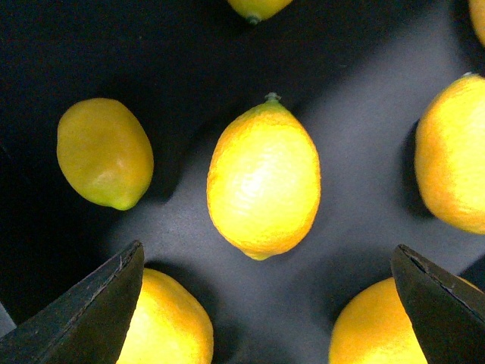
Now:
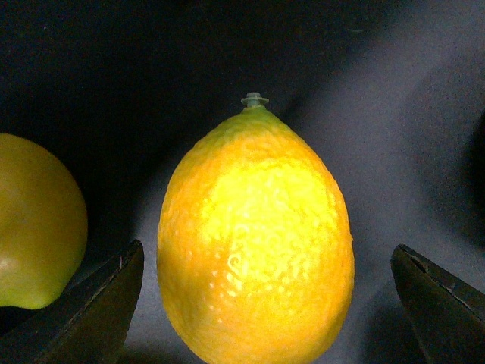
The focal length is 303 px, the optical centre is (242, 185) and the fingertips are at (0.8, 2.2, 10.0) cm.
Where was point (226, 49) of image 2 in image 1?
[257, 68]
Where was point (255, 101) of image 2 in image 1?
[272, 98]
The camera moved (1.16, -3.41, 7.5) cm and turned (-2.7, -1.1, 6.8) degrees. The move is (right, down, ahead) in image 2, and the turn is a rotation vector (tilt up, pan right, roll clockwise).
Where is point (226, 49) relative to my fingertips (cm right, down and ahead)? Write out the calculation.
In image 1: (257, 68)
Lens distortion: small
Without the rotation = (257, 68) rotated by (2.7, 1.1, -6.8) degrees = (248, 50)
Parallax in x = 248 − 226 = 22 px
Pixels from centre = 248 − 242 = 6 px
Depth = (focal length × move right − pixels from centre × move ahead) / parallax = (303 × 1.16 − 6 × 7.5) / 22 = (351.48 − 45) / 22 = 306.48 / 22 = 13.9 cm
Right of the camera = (x − centre x) × depth / focal length = (226 − 242) × 13.9 / 303 = -0.7 cm
Down from the camera = (y − centre y) × depth / focal length = (49 − 185) × 13.9 / 303 = -6.2 cm
Offset = (right, down, depth) − fingertips = (-0.7, -6.2, 13.9) − (0.8, 2.2, 10.0) = (-1.5, -8.4, 3.9) cm
Between the fingers? no
